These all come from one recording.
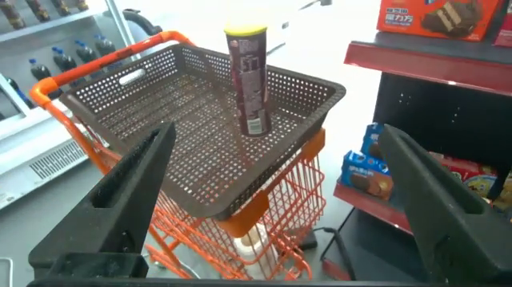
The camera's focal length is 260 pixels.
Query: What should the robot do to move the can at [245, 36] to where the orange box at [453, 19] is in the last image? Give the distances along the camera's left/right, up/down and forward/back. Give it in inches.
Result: Right: 14.0 inches, up: 2.5 inches and forward: 3.0 inches.
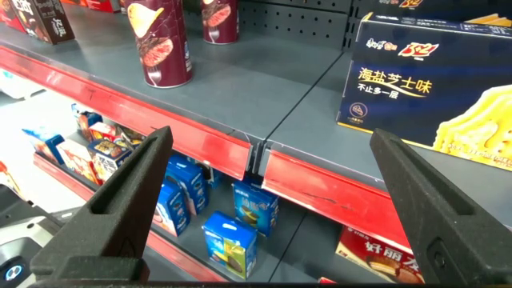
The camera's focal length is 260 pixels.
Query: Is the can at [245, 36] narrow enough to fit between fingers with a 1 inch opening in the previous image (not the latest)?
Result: Nope.
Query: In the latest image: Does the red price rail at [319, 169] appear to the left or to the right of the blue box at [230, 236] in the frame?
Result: Right.
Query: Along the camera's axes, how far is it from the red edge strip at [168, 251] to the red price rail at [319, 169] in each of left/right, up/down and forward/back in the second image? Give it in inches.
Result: Right: 11.0 inches, up: 9.6 inches and back: 15.6 inches.
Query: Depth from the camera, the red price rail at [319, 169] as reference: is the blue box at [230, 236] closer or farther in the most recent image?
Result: Farther.
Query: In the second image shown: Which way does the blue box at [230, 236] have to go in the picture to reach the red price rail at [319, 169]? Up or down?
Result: Up.
